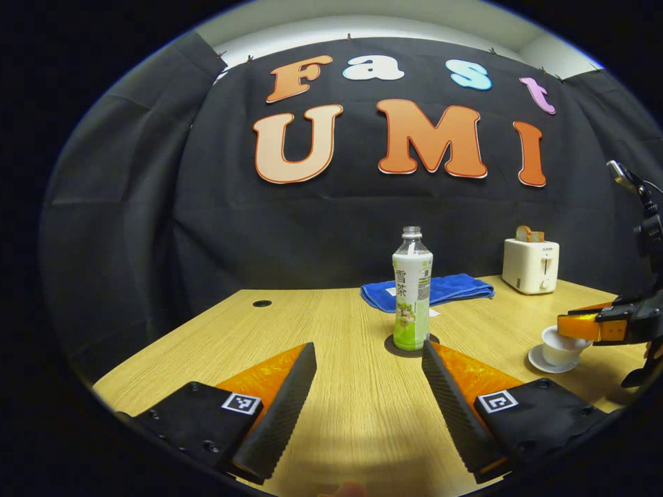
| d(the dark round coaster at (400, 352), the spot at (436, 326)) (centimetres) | 12.9 |
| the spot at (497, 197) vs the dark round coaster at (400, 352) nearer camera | dark round coaster at (400, 352) |
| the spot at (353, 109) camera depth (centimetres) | 63.5 |
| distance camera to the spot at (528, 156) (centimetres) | 54.6 |
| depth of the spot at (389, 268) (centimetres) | 69.1 |
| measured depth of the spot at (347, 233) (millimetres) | 695 |
